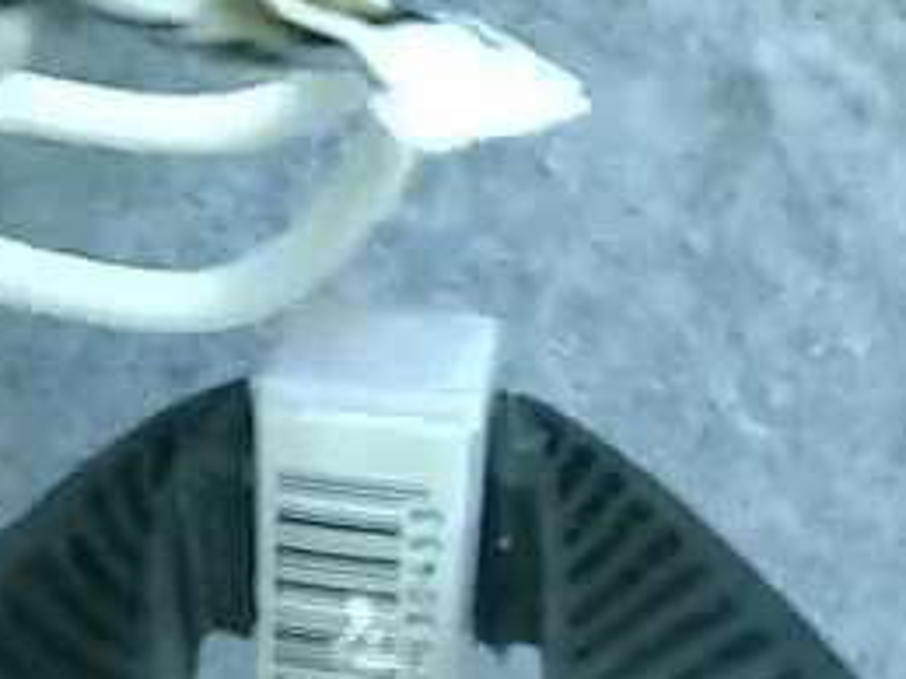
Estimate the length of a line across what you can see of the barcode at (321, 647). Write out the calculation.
True span ≈ 1.1 cm
Edge pixels: (265, 643), (404, 654)
Span in pixels = √((404 − 265)² + (654 − 643)²) = 139 px
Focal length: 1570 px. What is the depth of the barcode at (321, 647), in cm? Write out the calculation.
Distance = focal length × true span / span in pixels = 1570 × 1.1 / 139 = 12.4 cm
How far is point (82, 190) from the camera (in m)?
0.200
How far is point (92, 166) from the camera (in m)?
0.200
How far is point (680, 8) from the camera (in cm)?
20.3
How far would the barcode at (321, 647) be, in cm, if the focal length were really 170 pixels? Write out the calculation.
Distance = focal length × true span / span in pixels = 170 × 1.1 / 139 = 1.3 cm
